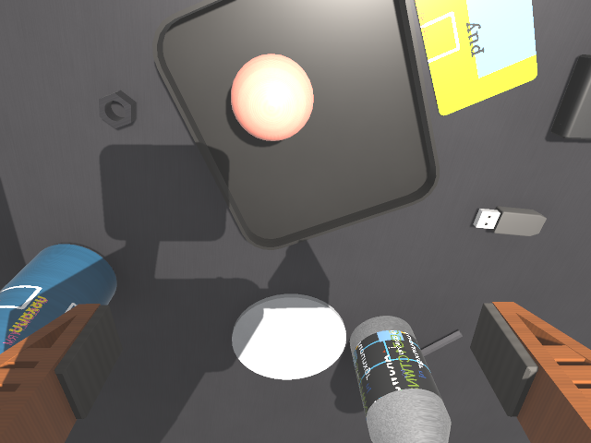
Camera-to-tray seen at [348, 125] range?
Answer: 8.1 in
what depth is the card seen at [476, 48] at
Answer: 7.5 in
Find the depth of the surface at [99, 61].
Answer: 7.4 in
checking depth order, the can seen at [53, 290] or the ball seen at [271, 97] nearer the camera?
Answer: the ball
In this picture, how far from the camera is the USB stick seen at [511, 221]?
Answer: 9.2 in
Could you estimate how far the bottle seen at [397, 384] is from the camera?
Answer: 9.0 in
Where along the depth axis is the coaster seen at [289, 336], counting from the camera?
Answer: 11.1 in
